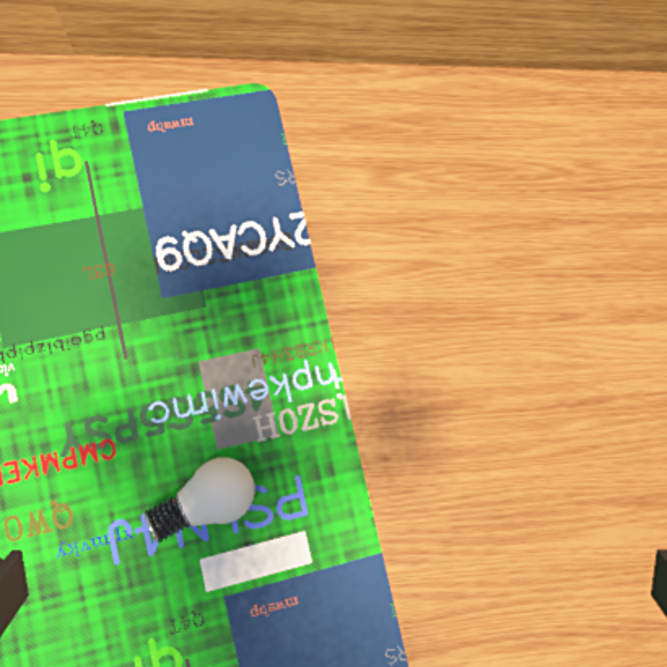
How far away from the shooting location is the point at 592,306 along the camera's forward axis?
0.374 meters

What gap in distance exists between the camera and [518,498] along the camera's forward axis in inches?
13.97

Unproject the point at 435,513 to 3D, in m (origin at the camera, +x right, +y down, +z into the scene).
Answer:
(0.053, 0.093, 0.347)

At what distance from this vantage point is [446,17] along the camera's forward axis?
81.4 cm

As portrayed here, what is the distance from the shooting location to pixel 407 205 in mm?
364

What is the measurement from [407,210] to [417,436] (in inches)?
4.83

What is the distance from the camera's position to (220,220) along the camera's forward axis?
1.135ft

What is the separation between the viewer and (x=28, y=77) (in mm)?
339

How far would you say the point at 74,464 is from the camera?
0.321 metres

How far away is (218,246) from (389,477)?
14.9 centimetres

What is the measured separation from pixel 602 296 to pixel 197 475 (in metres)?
0.242

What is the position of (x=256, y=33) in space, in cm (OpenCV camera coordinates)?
(-9.7, -37.8, 82.7)

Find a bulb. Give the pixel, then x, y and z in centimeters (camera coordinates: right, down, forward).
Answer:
(205, 500), at (-5.8, 7.6, 30.2)

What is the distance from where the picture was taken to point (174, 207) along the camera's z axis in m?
0.343
